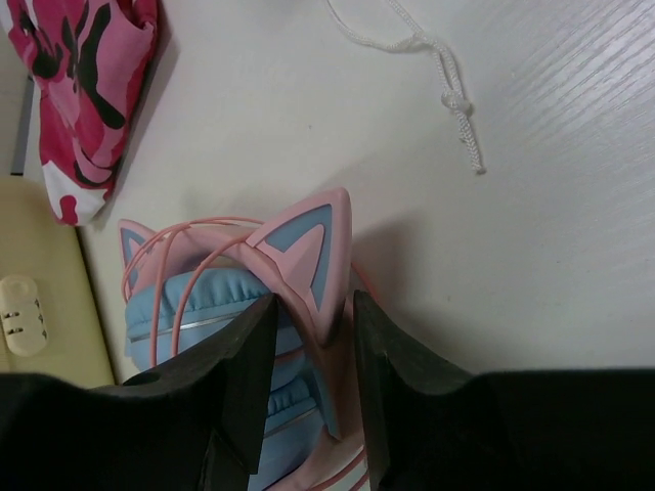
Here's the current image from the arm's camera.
Which is nearer to the camera, would you say: the spot at pixel (481, 462) or the spot at pixel (140, 211)? Tell me briefly.
=> That would be the spot at pixel (481, 462).
Measure the straight-line distance from the spot at pixel (69, 58) to the spot at pixel (94, 153). Roughly is fine. Tell me briefly.
=> Looks like 8 cm.
From the spot at pixel (481, 462), how far is the spot at pixel (554, 120)? Roughly is fine. Tell me briefly.
=> roughly 11 cm
When you look at this picture and think about how far things are from the camera, which would you say is nearer, the spot at pixel (94, 153) or the spot at pixel (590, 416)? Tell me briefly.
=> Looks like the spot at pixel (590, 416).
I'd like to know which is nearer the camera: the spot at pixel (163, 307) or the spot at pixel (69, 58). Tell me briefly.
=> The spot at pixel (163, 307).
How far into the scene is the spot at pixel (554, 120), counting from the camera? Roughly is fine. Tell me briefly.
=> Somewhere near 11 cm.
Next, the distance between the spot at pixel (163, 307) and the spot at pixel (140, 211). Roughly is fine. Tell me briefly.
=> Straight line: 23 cm.
